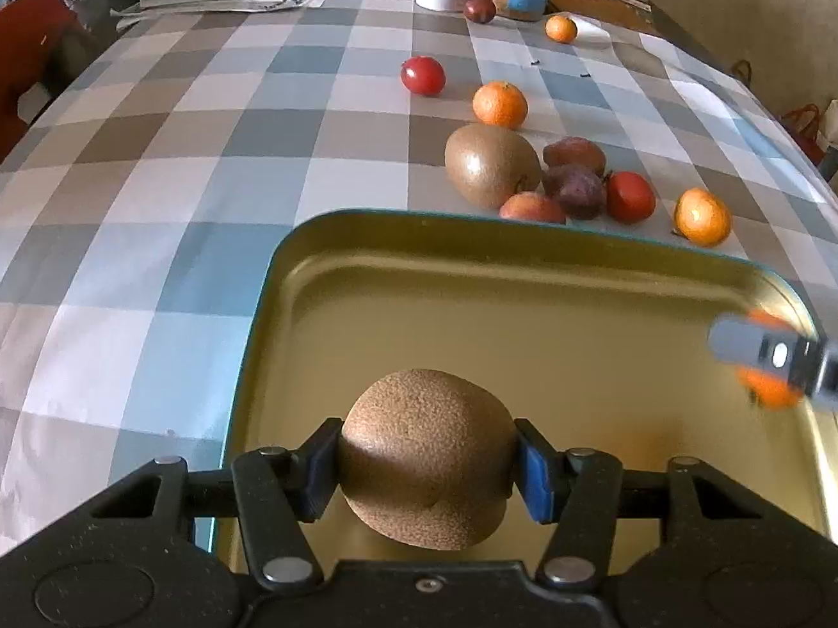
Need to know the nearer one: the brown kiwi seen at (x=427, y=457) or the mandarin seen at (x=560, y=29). The brown kiwi.
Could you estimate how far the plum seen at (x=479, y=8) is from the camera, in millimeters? 475 mm.
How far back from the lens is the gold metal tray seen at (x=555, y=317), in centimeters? 24.6 cm.
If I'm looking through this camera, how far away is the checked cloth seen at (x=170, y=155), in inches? 11.4 in.
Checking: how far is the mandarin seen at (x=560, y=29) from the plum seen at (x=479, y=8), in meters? 0.101 m.
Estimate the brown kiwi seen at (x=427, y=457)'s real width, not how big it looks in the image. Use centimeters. 5.0 cm.
